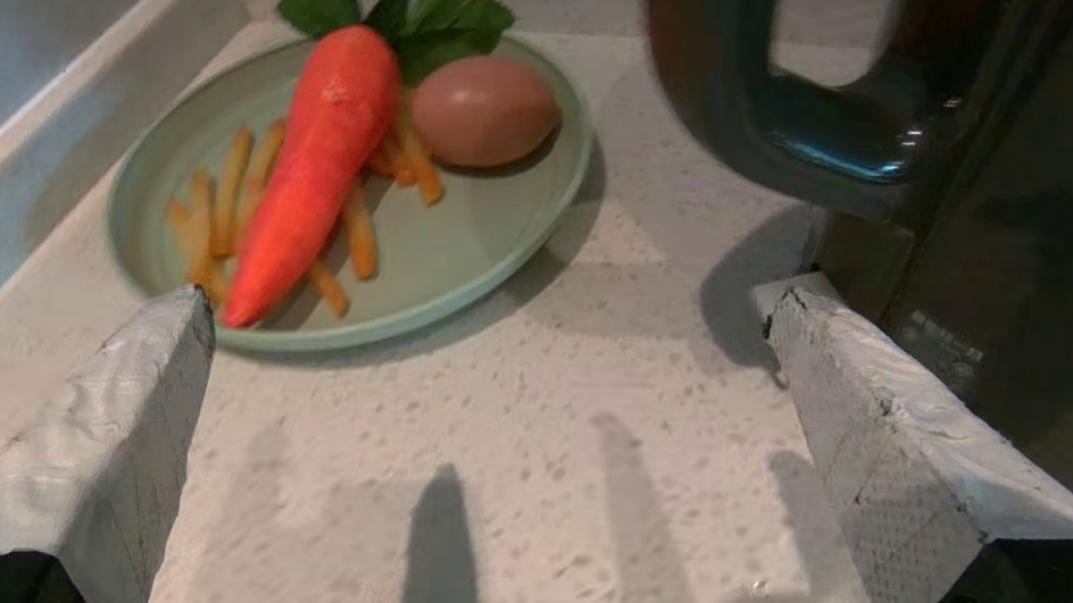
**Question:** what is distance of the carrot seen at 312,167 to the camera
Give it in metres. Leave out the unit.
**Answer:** 0.281

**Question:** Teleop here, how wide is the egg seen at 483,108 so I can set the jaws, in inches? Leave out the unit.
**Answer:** 2.3

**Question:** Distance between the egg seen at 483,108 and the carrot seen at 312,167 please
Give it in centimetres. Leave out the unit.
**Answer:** 7.3

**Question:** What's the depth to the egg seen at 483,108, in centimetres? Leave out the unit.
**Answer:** 29.5

